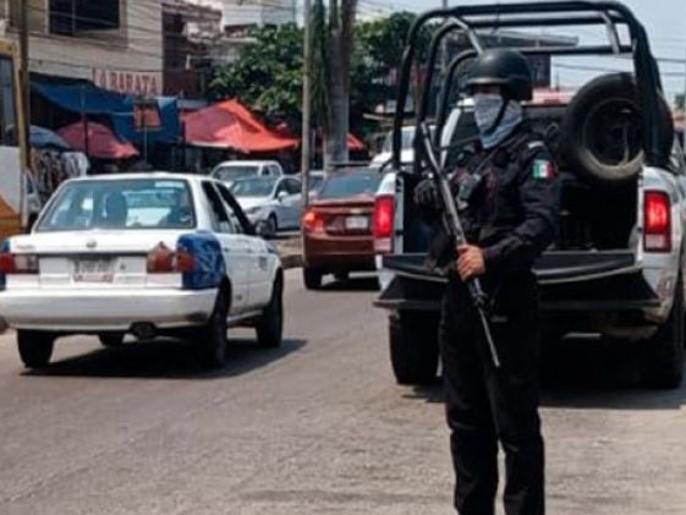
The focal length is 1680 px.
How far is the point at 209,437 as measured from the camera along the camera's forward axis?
9.85m

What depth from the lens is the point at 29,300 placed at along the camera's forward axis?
41.1 ft

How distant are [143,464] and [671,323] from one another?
4.20 metres

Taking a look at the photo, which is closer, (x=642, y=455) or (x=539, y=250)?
(x=539, y=250)

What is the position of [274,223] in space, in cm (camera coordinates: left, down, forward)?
(145, -73, 3565)

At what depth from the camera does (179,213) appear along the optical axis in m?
13.2

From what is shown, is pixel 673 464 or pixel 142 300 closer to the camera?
pixel 673 464

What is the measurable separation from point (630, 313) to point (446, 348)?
4.28 meters

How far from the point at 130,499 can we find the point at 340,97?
27722 millimetres

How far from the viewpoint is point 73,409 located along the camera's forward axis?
11.0 metres

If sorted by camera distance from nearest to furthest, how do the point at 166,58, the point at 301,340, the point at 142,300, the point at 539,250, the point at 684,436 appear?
1. the point at 539,250
2. the point at 684,436
3. the point at 142,300
4. the point at 301,340
5. the point at 166,58

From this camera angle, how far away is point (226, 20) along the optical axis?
69280mm

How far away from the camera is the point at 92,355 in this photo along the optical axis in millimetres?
14297

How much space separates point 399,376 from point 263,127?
36.0 metres

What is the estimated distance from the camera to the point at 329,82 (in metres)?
35.8

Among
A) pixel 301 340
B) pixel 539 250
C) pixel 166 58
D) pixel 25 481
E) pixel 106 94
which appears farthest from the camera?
pixel 166 58

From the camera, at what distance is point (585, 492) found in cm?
838

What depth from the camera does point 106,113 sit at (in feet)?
135

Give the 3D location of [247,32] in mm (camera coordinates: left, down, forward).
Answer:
(3412, -8049, 60047)

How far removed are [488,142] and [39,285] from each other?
6.21 meters

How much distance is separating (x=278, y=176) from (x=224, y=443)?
28.5 m

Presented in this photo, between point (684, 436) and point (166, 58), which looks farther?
point (166, 58)

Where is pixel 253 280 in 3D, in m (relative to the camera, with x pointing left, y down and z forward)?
(0.75, 0.19, 14.03)
